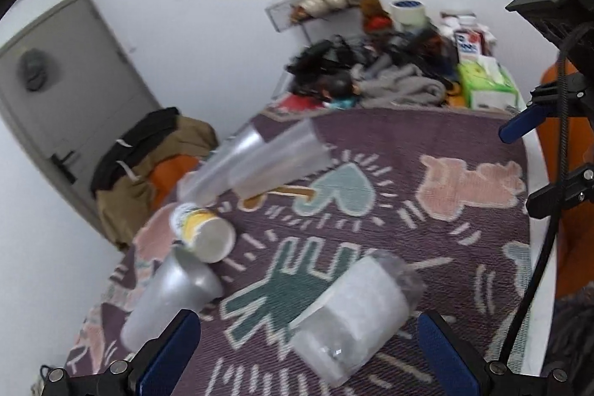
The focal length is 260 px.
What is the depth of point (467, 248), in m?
0.23
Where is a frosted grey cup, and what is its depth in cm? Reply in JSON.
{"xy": [173, 297], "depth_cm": 26.2}
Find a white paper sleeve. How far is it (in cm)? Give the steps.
Location: (353, 318)
Endpoints: (345, 326), (394, 280)
Size in pixels = sqrt((394 - 345)^2 + (326 - 280)^2) = 67 px
True size: about 4.8 cm
Distance from the camera = focal length * true size / size in pixels = 260 * 4.8 / 67 = 18.6 cm
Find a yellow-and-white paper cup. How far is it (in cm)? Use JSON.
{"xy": [204, 227], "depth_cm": 32.4}
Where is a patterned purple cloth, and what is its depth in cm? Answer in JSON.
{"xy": [389, 238], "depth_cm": 27.3}
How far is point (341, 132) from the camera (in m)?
0.45
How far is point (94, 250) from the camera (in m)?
1.24
